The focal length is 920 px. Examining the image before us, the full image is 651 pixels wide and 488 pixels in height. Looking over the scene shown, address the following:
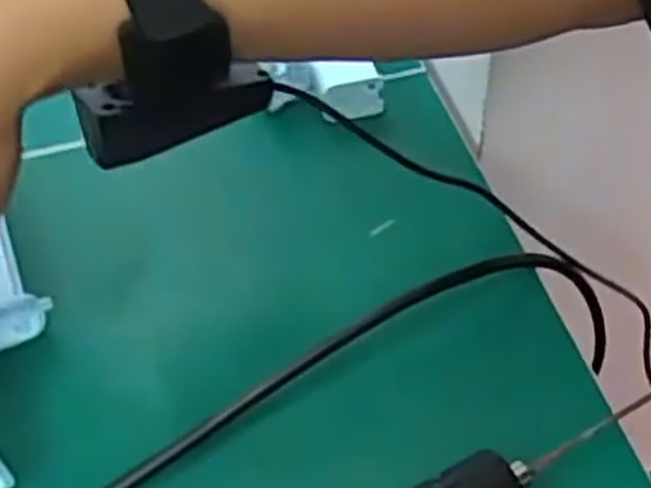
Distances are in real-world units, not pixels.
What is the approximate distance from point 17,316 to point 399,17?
0.21 m

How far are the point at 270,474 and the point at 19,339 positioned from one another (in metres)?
0.13

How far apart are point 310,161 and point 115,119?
0.11 meters

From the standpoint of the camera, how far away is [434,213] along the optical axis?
44.0cm

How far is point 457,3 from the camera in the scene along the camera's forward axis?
329 mm

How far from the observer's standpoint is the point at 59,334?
0.43 metres

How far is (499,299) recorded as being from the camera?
405 millimetres

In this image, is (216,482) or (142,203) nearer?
(216,482)

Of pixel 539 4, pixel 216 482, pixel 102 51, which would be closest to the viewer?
pixel 102 51

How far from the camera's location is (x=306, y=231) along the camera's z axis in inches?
17.43

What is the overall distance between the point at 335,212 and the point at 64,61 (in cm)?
16.7

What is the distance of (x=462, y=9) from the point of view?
33.1cm

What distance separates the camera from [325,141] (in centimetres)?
42.7

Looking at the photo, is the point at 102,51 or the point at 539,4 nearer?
the point at 102,51

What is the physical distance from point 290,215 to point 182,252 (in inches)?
2.08

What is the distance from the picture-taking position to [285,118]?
0.43 meters

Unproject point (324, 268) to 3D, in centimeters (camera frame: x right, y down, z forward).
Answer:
(0.0, 1.2, 44.8)

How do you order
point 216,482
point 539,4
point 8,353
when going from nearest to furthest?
point 539,4 → point 216,482 → point 8,353

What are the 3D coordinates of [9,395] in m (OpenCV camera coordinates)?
(-0.135, 0.066, 0.413)

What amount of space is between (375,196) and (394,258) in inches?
1.32

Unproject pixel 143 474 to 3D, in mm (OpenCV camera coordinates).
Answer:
(-71, 91, 369)

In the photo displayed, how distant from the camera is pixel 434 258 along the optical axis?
449 millimetres

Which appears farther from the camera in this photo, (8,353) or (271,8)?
(8,353)
